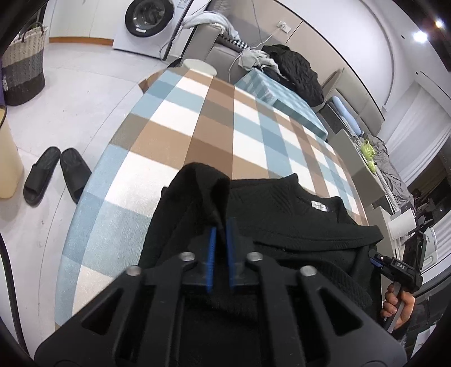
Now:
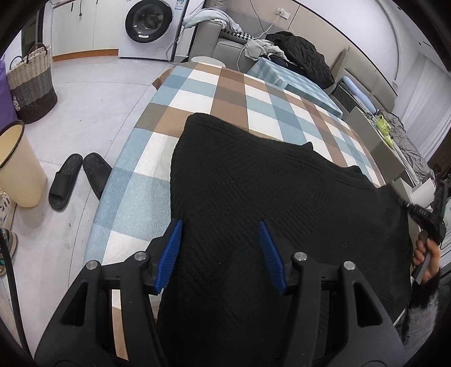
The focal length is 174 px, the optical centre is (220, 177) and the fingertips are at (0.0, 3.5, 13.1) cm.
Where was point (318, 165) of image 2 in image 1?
[300, 199]
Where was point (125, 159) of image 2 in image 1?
[97, 181]
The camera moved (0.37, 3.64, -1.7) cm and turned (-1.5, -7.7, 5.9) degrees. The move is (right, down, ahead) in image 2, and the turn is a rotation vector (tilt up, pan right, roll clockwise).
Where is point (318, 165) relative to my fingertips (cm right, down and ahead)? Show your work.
Match in image 1: (300, 199)
Lens distortion: too large to triangulate
Depth ~ 27.9 cm
Right of the camera ~ 17.6 cm
Down from the camera ~ -2.2 cm
Offset = (right, down, depth) - fingertips = (17.6, -2.2, 27.9) - (0.0, 3.5, 13.1) = (17.6, -5.7, 14.8) cm
Between the fingers? no
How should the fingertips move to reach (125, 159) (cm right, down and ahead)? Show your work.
Match in image 1: (97, 181)
Lens distortion: too large to triangulate
Depth ~ 18.9 cm
Right of the camera ~ -11.6 cm
Down from the camera ~ -2.3 cm
Offset = (right, down, depth) - fingertips = (-11.6, -2.3, 18.9) - (0.0, 3.5, 13.1) = (-11.6, -5.8, 5.8) cm
Between the fingers? no
